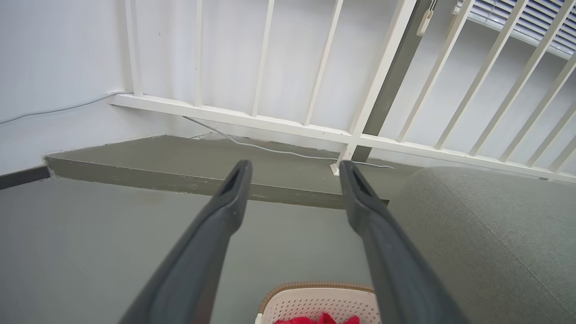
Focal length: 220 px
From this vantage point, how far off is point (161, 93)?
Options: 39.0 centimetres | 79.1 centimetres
79.1 centimetres
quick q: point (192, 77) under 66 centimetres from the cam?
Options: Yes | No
No
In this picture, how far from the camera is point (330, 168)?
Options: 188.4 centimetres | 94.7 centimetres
94.7 centimetres
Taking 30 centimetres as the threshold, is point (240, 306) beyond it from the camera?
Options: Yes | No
Yes
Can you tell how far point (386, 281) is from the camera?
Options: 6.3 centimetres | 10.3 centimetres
6.3 centimetres
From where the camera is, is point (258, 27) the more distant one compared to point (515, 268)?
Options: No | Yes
Yes
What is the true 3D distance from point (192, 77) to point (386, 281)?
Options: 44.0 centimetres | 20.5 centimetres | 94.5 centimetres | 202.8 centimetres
94.5 centimetres
